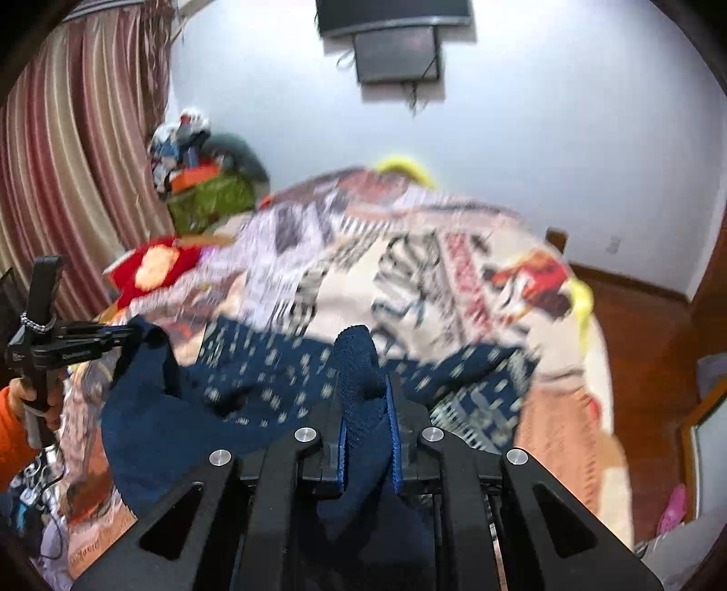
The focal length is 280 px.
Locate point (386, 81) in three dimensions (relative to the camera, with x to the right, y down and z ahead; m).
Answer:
(0.095, -1.058, 0.994)

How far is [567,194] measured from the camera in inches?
42.20

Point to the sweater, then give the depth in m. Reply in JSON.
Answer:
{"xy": [255, 382], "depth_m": 0.269}

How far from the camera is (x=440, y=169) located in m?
1.266

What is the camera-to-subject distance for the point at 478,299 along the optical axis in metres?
0.371

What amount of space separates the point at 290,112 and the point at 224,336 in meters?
1.479

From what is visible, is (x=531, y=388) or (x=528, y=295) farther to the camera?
(x=528, y=295)

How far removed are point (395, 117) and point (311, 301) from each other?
1.231m

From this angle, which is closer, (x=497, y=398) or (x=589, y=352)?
(x=497, y=398)

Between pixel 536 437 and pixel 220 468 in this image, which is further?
pixel 536 437

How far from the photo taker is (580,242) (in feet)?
3.928

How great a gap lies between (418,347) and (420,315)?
0.041 metres

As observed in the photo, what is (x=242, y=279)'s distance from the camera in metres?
0.475

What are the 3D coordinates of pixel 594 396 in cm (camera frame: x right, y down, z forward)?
(33.1, 13.0, 28.8)

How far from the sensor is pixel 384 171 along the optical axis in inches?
54.02

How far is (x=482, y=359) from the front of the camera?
0.755ft

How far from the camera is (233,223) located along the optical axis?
3.430 ft

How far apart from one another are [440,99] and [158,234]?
1841 millimetres
